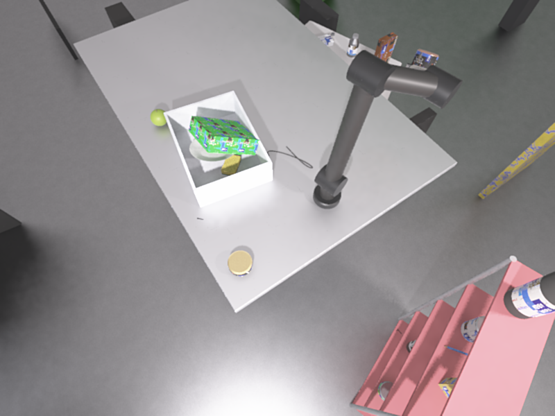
Out of the spot at (x=164, y=405) and the box located at (x=223, y=136), which is closer in? -> The box located at (x=223, y=136)
What distance separates the can located at (x=240, y=263) from the camera? Use m. No need to be exact. -> Approx. 1.2 meters
Is the camera closer to the spot at (x=89, y=177) than to the sponge located at (x=231, y=165)? -> Nope
So how far is the box located at (x=223, y=136) from the can located at (x=240, y=263)? Use m. No need to be exact. -> Approx. 0.5 meters
Verify: the spot at (x=389, y=227) has smaller depth from the camera than the spot at (x=236, y=106). -> Nope
how about the spot at (x=233, y=149), is it farther than 0.7 meters from the camera -> Yep
